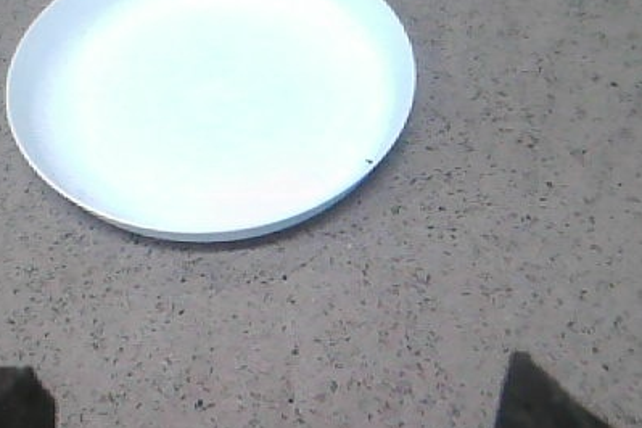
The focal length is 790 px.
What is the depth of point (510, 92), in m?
0.372
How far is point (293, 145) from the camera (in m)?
0.357
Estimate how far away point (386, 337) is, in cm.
30.1
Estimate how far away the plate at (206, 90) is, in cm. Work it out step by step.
True span ≈ 18.2 cm
Opposite edges: (7, 91), (412, 91)
Apparent span = 412 − 7 = 405 px
Depth = focal length × true span / apparent span = 790 × 18.2 / 405 = 35.5 cm
